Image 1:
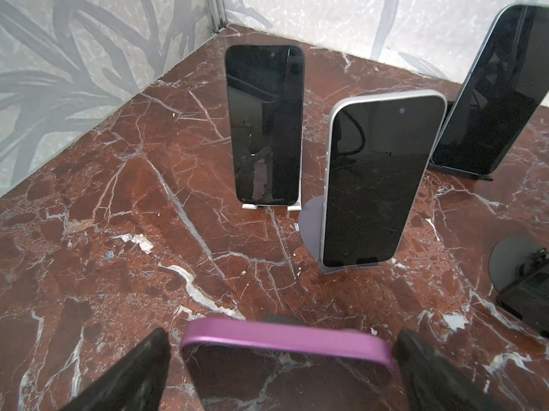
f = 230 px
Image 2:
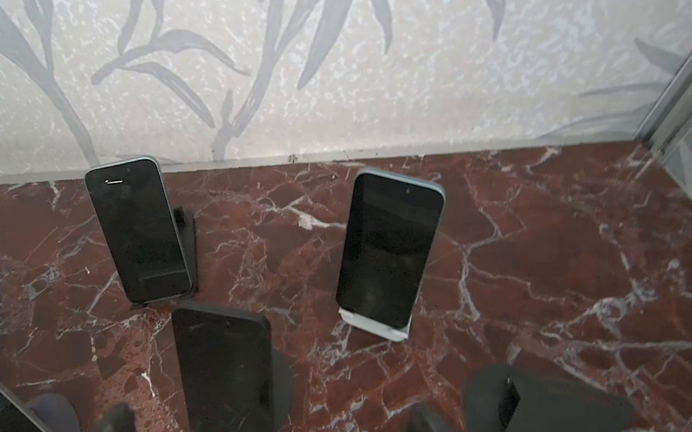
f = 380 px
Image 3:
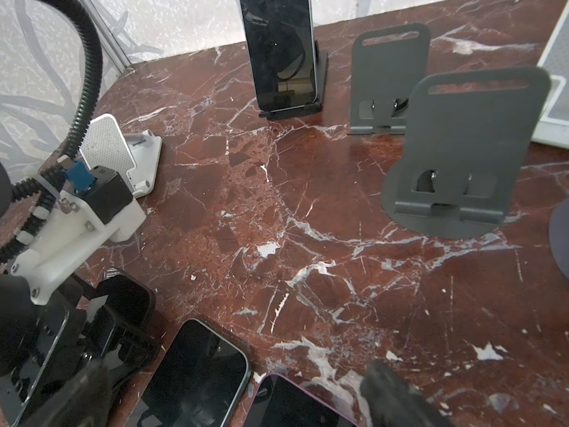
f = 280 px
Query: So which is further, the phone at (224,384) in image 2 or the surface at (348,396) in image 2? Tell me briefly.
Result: The surface at (348,396) in image 2, it's more distant.
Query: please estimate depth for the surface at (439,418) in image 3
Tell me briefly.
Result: Maybe 0.075 m.
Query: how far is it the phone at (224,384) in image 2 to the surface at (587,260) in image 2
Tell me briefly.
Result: About 0.395 m, straight-line.
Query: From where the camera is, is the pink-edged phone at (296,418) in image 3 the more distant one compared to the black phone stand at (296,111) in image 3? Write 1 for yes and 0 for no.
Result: 0
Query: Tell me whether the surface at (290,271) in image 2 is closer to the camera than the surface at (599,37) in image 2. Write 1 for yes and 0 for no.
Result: 1
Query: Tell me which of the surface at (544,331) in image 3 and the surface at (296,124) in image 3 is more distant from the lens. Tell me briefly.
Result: My answer is the surface at (296,124) in image 3.
